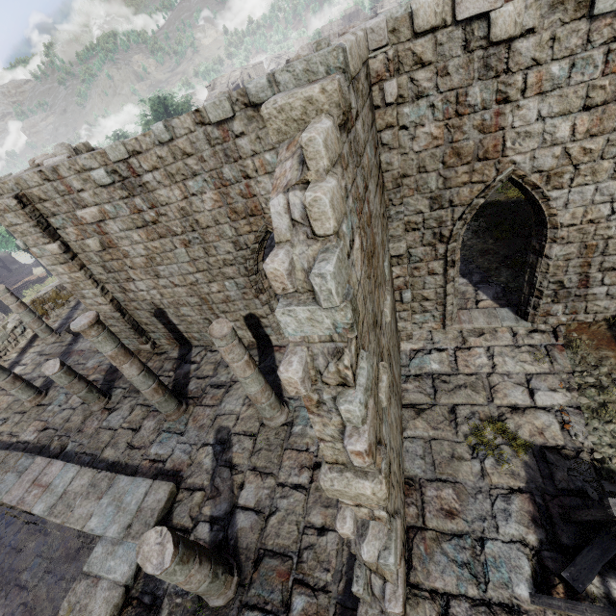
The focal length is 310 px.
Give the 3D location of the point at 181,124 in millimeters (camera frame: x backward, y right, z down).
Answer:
(-6578, -2703, -3916)

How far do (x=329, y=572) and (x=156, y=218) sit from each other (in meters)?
8.90

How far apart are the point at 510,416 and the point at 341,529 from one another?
4.69 m

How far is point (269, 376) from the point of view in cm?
951

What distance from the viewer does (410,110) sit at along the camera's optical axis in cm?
547

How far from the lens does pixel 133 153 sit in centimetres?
726

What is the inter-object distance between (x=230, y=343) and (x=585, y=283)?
314 inches

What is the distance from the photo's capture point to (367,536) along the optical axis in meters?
4.01

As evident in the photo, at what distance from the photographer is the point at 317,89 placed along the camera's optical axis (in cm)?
281

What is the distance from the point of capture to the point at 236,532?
6438 millimetres

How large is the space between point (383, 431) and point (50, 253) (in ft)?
36.1

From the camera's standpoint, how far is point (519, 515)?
5.34m

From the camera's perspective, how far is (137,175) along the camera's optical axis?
7617 mm

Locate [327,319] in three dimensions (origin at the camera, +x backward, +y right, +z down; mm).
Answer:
(-2814, 180, 101)

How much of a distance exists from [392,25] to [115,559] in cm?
1117

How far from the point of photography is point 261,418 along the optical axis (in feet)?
27.6

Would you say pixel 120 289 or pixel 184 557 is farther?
pixel 120 289

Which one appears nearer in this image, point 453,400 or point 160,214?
point 453,400

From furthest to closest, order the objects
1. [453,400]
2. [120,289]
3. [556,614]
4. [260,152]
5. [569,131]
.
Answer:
1. [120,289]
2. [453,400]
3. [260,152]
4. [569,131]
5. [556,614]

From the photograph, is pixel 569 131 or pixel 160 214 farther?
pixel 160 214

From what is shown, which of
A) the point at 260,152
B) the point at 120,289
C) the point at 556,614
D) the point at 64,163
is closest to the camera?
the point at 556,614

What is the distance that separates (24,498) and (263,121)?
11.3m

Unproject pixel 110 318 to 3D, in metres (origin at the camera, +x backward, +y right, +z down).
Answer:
(-11.42, -7.33, 0.37)
